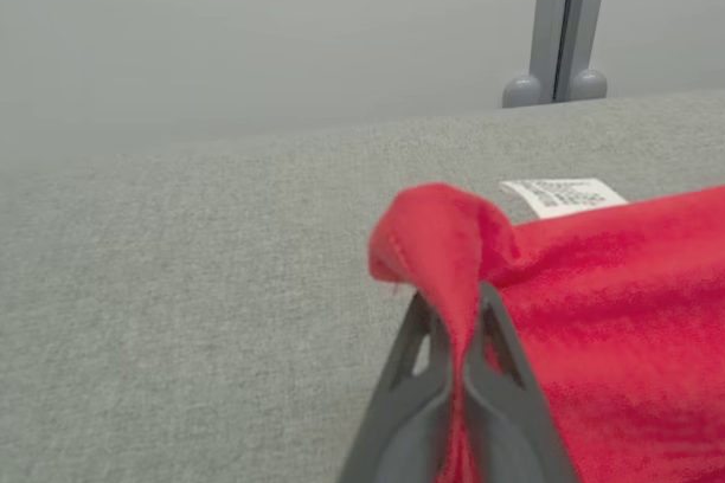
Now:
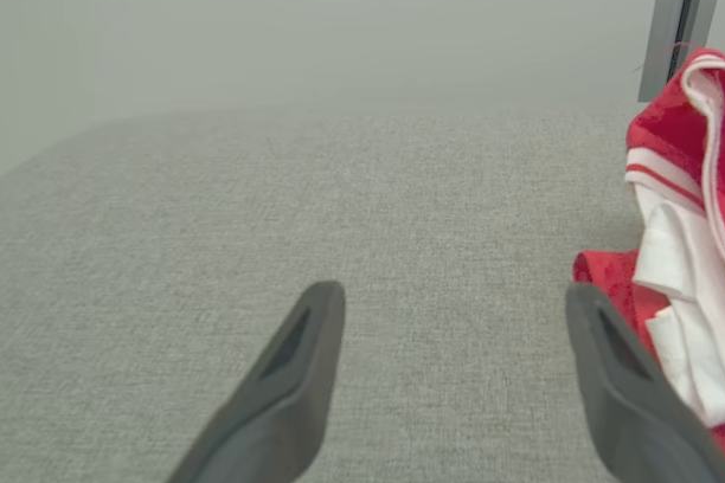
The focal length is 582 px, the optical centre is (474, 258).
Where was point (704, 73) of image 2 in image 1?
moved
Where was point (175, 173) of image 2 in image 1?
out of view
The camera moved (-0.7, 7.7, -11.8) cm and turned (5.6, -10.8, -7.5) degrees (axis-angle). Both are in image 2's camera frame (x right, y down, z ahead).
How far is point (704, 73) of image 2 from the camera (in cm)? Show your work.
Same point in image 1: it moved, so can't triangulate
Depth ≈ 18.4 cm
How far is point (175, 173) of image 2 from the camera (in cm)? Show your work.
Same point in image 1: out of view, so can't triangulate
Depth ≈ 33.0 cm
